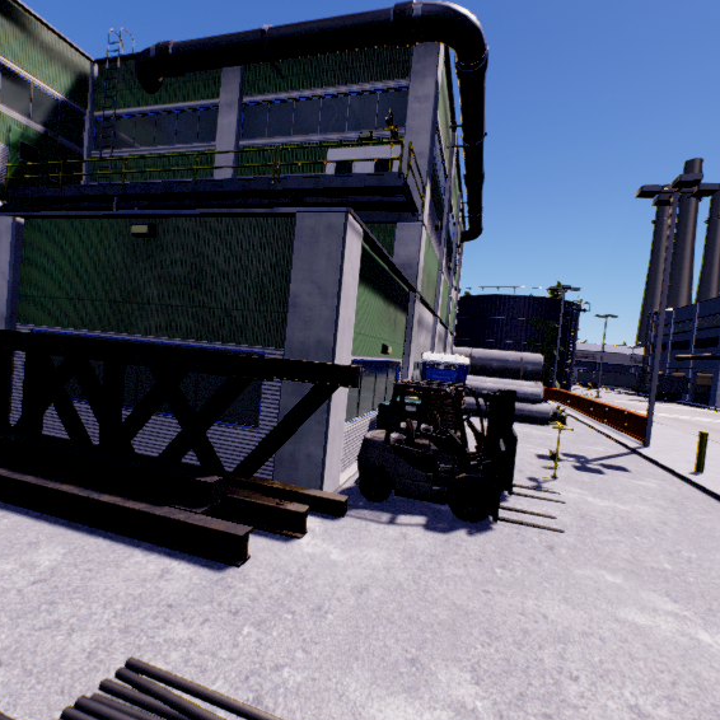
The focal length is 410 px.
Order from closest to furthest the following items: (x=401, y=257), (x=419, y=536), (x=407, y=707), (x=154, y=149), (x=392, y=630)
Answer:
(x=407, y=707)
(x=392, y=630)
(x=419, y=536)
(x=401, y=257)
(x=154, y=149)

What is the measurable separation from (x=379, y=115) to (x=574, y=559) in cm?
1558

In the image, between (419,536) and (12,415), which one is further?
(12,415)

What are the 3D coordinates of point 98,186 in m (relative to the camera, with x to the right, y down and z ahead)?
(-9.57, -6.34, 14.81)

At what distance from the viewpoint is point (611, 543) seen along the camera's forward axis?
662 centimetres

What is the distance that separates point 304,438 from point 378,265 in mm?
4977

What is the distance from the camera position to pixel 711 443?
18.5m

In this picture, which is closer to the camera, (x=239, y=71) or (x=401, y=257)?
(x=401, y=257)

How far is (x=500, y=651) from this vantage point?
384 cm

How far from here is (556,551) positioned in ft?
20.1

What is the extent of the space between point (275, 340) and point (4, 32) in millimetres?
19009

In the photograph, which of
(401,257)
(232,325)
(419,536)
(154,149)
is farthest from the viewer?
(154,149)

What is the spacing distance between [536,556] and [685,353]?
7685 centimetres

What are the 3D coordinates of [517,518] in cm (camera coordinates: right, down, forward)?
(282, 285, 733)

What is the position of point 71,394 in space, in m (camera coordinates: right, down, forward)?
(-6.52, 0.79, 9.09)

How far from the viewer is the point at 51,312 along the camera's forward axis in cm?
911

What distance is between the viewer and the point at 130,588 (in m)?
4.22

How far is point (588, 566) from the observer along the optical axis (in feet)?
18.9

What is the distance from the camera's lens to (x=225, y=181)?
43.7ft

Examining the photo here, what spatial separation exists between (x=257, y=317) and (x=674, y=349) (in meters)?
81.6

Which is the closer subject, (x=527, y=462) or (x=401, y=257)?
(x=527, y=462)

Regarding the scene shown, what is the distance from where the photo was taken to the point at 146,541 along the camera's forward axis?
5188 mm

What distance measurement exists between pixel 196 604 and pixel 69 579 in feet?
4.81
